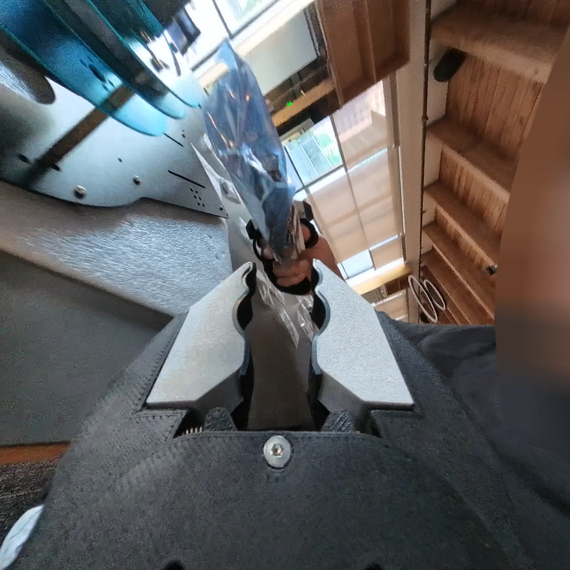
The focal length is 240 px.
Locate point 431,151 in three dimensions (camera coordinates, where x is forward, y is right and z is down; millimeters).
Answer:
(3967, 2430, -2209)

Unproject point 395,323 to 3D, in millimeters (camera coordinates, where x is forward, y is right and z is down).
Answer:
(435, 202, 69)

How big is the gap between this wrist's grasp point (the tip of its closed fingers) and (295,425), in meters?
0.194

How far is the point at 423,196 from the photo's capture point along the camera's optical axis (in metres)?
4.647

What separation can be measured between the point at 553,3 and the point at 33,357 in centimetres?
356.1

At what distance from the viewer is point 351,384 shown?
2.65 inches

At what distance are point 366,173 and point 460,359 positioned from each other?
14.955ft

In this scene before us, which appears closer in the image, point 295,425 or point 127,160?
point 127,160

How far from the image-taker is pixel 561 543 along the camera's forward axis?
15.2 cm

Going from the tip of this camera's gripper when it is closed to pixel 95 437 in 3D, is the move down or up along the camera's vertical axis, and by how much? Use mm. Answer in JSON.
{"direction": "down", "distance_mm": 50}

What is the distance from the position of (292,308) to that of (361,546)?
409 mm

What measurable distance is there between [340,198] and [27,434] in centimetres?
484.5

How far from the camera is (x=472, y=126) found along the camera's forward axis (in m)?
3.162

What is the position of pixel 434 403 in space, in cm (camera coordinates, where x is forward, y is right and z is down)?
(6.2, 3.9, 3.1)

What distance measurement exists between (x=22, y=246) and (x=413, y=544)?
0.504ft

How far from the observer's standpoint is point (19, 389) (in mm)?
83

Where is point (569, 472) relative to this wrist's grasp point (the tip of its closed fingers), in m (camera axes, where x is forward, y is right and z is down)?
(0.015, 0.201, 0.146)

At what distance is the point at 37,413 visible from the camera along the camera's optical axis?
84 mm

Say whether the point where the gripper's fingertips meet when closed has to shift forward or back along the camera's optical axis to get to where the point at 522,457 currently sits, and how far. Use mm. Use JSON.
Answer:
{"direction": "forward", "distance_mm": 33}

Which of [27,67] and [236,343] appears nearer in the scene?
[236,343]

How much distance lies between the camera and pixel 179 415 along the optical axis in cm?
6.0

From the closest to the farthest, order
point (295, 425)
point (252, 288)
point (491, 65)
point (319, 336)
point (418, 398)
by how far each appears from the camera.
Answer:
point (418, 398) < point (319, 336) < point (252, 288) < point (295, 425) < point (491, 65)

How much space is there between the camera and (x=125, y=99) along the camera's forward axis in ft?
0.375

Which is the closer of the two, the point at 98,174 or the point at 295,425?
the point at 98,174

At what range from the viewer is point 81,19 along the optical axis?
86mm

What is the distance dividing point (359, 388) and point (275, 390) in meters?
0.201

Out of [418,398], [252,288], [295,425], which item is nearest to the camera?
[418,398]
